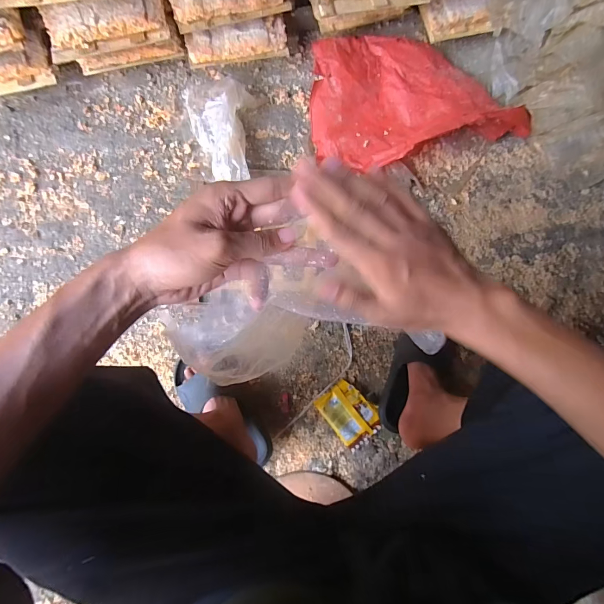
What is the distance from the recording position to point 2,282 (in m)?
0.738

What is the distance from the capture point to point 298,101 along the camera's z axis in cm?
80.5

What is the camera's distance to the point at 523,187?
809 millimetres

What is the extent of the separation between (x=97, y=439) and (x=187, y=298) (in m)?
0.203

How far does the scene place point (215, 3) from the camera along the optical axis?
633 mm

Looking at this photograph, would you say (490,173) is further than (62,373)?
Yes

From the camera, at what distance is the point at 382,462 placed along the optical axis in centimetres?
77.1

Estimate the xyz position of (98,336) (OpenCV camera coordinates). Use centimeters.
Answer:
(-15.1, 2.6, 25.1)

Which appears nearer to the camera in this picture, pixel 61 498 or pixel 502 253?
pixel 61 498

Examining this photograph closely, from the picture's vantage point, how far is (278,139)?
31.27 inches

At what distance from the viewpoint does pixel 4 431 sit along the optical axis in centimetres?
22.9

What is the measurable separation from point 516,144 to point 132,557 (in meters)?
1.055

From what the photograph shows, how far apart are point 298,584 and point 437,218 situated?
2.465 feet

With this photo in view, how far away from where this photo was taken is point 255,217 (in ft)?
0.896

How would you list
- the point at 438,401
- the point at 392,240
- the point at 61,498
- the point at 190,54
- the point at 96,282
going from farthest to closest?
the point at 190,54, the point at 438,401, the point at 61,498, the point at 392,240, the point at 96,282

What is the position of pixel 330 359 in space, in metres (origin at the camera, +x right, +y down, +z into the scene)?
(0.064, 0.130, 0.768)

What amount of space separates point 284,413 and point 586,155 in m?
0.922

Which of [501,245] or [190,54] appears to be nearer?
[190,54]

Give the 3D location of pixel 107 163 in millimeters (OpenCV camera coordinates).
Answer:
(-441, -315, 765)

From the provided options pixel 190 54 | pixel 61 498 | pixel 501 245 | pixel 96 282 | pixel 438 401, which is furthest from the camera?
pixel 501 245

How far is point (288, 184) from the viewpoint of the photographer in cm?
26.6

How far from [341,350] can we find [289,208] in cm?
54.1

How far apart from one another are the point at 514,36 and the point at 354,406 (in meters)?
0.919
